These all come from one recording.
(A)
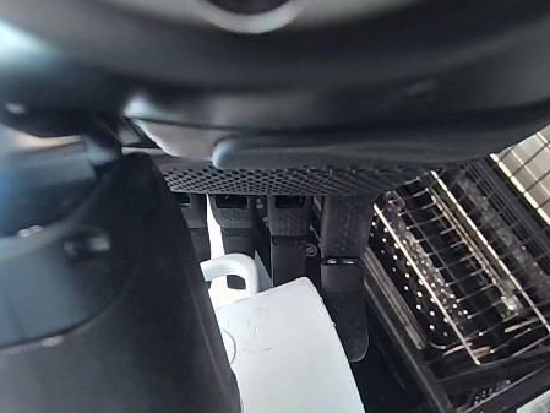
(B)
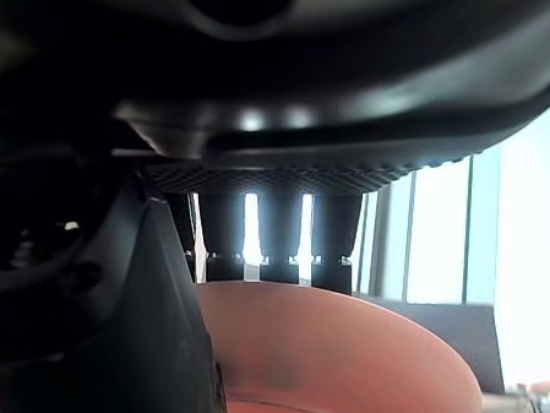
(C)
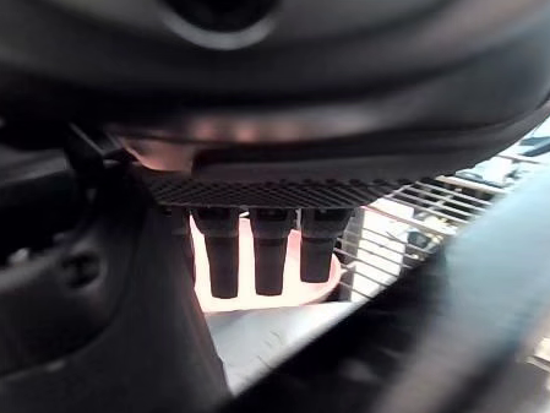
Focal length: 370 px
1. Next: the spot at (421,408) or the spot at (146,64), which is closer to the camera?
The spot at (146,64).
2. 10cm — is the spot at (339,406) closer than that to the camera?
Yes.
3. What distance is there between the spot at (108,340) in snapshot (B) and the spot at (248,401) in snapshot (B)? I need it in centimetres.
Approx. 6.4cm.
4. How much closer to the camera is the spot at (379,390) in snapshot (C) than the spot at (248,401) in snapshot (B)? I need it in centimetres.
2.8cm.
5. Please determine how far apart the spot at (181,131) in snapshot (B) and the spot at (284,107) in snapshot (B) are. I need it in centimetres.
Approx. 1.6cm.
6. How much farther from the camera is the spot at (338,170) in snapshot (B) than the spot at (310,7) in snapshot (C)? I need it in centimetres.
3.7cm.
